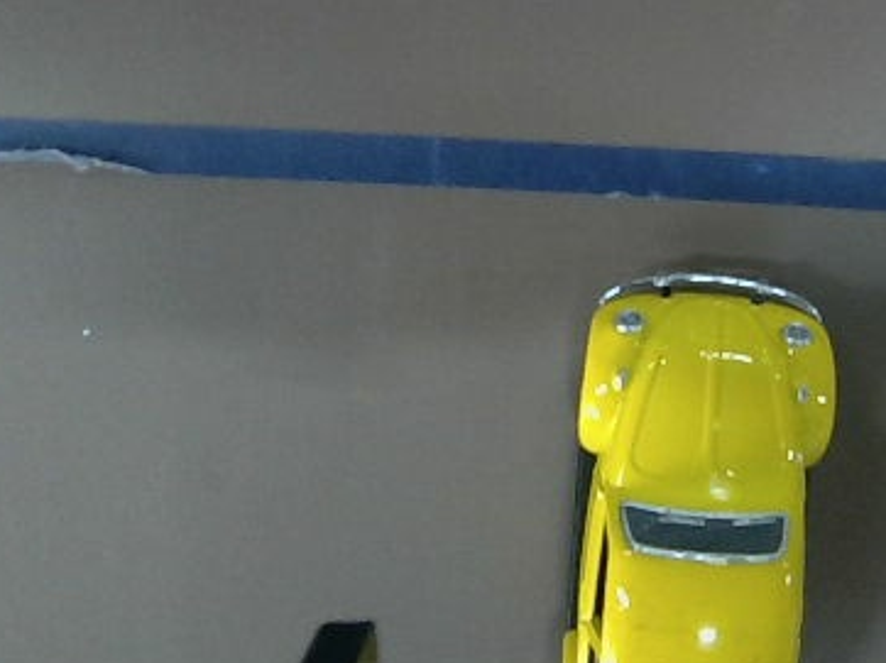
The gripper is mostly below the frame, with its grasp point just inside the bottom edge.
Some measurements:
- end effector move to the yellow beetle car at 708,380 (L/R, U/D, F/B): Right by 1 centimetre, up by 3 centimetres and forward by 5 centimetres.
